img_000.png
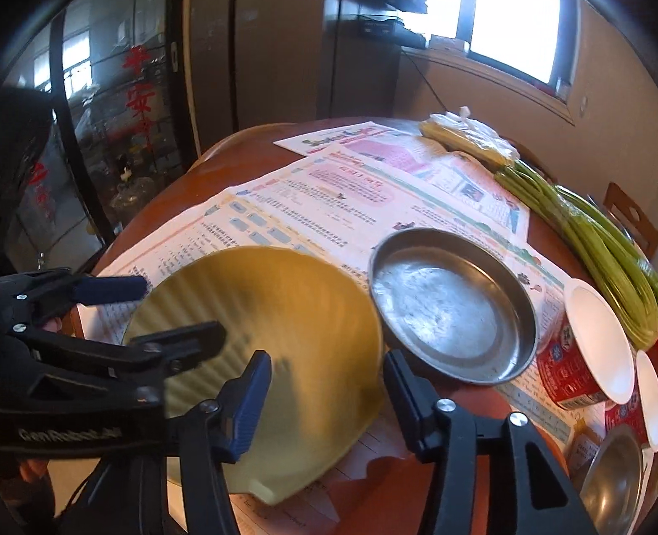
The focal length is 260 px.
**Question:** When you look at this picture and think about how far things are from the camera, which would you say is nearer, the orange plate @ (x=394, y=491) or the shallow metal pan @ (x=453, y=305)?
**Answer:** the orange plate

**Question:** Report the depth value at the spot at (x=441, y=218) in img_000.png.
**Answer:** 25.3 cm

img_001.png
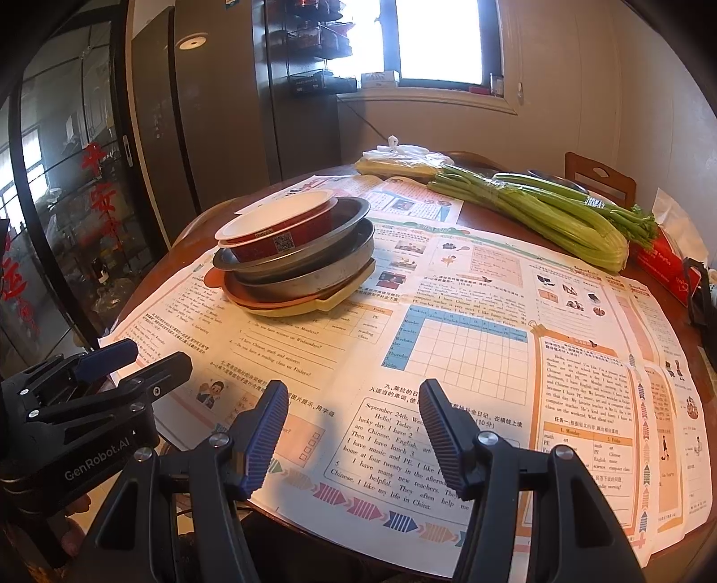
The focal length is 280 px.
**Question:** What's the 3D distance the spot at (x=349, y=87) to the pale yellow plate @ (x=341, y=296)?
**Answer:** 121.8 cm

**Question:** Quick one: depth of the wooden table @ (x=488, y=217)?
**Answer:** 39.6 cm

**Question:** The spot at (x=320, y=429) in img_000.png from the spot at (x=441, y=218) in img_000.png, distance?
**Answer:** 23.2 cm

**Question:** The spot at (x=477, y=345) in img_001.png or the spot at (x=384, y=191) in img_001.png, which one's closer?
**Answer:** the spot at (x=477, y=345) in img_001.png

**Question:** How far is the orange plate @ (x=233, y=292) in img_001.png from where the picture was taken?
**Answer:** 21.0 cm

